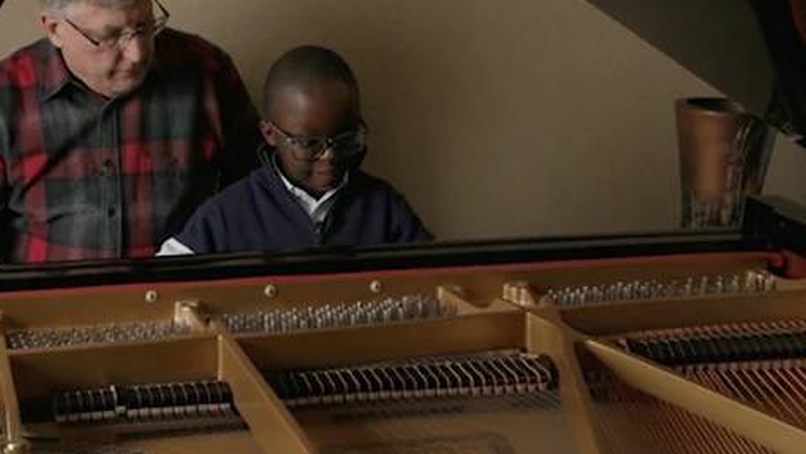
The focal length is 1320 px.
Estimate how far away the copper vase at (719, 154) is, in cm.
262.5
